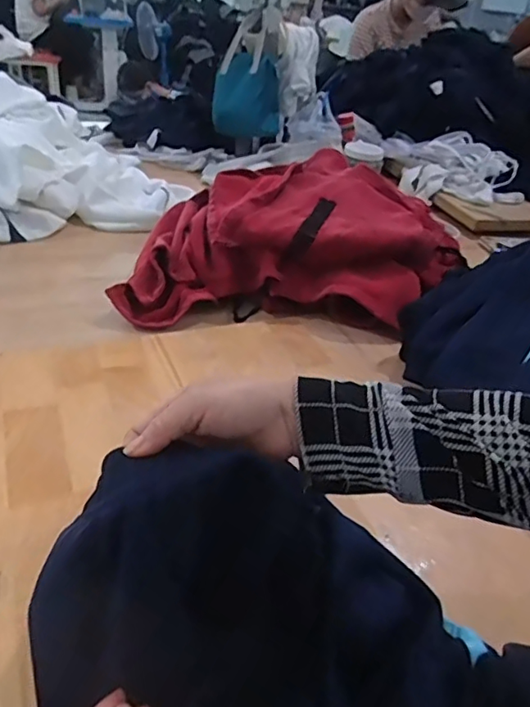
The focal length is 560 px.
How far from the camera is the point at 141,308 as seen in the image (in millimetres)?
779

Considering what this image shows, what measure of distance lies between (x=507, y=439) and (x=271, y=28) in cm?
112.6

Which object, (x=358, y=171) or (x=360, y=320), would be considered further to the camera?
(x=358, y=171)

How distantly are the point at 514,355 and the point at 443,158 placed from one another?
0.813 meters

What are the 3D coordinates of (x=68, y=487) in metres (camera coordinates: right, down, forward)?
(-0.184, 0.125, 0.531)

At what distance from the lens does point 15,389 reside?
637 mm

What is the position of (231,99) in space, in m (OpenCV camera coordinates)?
(-0.077, -0.583, 1.253)

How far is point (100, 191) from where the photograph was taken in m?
1.030

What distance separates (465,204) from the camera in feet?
4.120

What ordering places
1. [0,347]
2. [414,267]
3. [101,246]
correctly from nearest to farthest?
1. [0,347]
2. [414,267]
3. [101,246]

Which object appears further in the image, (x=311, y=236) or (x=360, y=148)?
(x=360, y=148)

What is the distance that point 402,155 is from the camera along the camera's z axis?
1399 mm

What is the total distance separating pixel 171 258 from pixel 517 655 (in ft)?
2.058

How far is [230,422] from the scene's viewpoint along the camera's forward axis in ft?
1.202

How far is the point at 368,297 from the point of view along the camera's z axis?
774mm

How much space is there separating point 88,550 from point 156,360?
0.375m

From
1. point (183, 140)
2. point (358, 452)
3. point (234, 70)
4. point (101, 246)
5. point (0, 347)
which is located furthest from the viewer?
point (183, 140)

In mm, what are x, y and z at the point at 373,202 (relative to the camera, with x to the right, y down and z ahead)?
(169, -234, 851)

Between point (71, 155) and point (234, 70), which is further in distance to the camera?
point (234, 70)

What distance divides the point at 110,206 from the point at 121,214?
0.086 ft

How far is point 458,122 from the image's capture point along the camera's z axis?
1.390m

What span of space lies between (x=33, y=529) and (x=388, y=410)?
329 millimetres

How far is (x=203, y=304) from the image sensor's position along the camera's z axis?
80.4 cm
